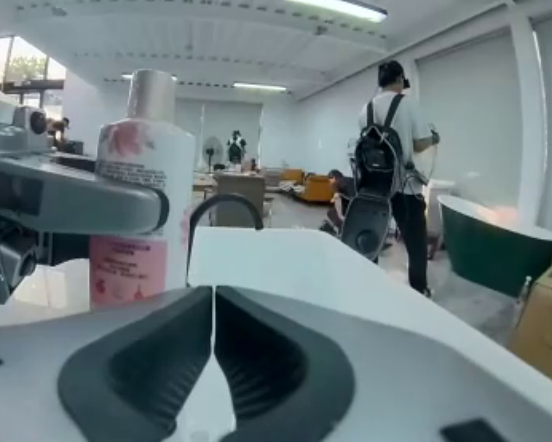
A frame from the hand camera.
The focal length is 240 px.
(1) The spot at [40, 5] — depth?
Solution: I'd say 1484 mm.
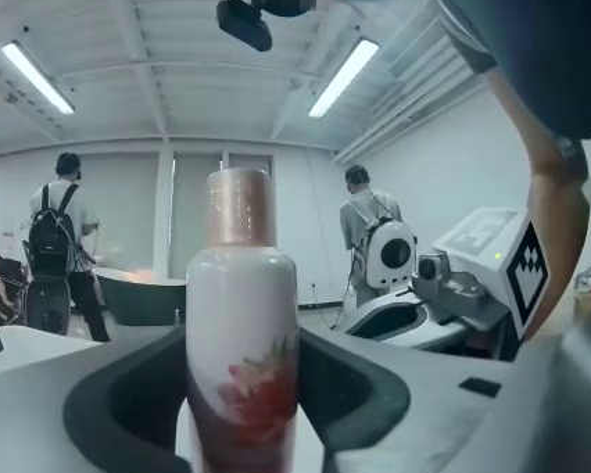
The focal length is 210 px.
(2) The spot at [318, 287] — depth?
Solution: I'd say 4167 mm.
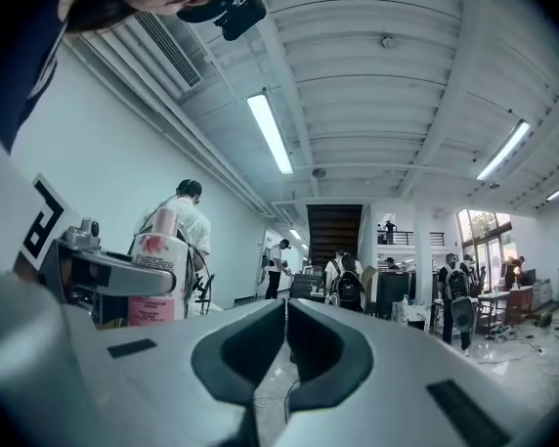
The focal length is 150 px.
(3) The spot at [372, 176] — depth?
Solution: I'd say 2453 mm.
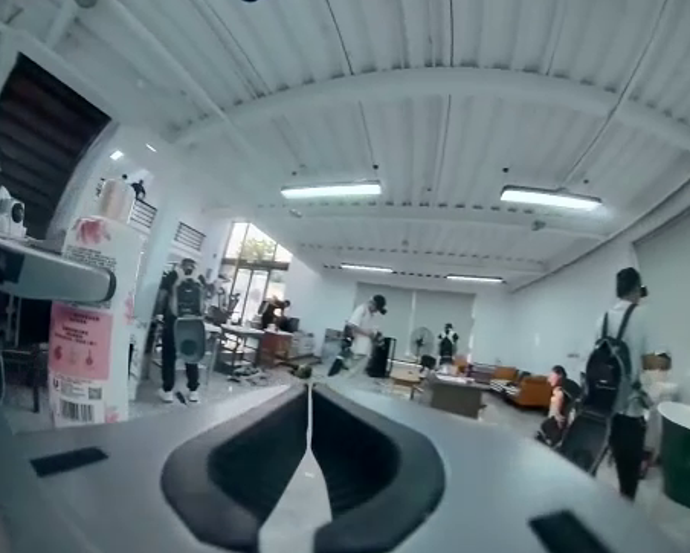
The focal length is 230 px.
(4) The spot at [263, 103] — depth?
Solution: I'd say 1696 mm.
